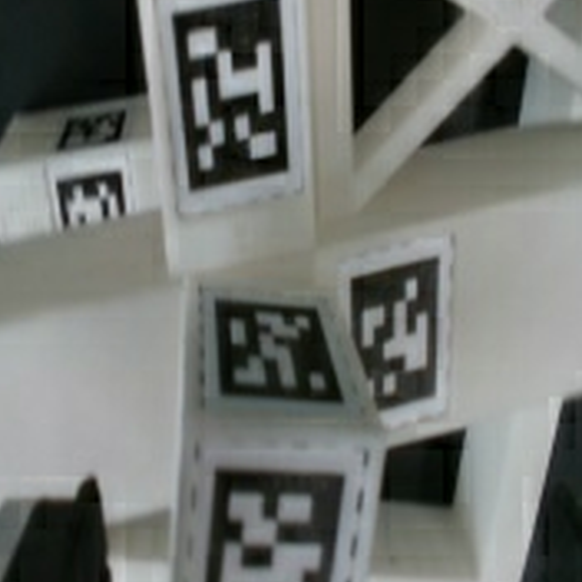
**Guess how far point column 405, row 365 is from the lens. I need it in centimeters. Number only.**
12.0

**i need the depth for point column 319, row 375
I need it in centimeters. Number only.**
8.8

**Could you check which is nearer to the camera, point column 209, row 517 or point column 18, row 219?**
point column 209, row 517

**Work out how far point column 530, row 305 is from the camera's viewpoint. I need it in centimeters. Number only.**
12.1

**In this picture, how far from the camera is point column 127, row 365 in centimeters? Number only.**
10.8

**Estimate the distance from the camera to point column 527, row 14. I need it in centimeters. Number only.**
11.6

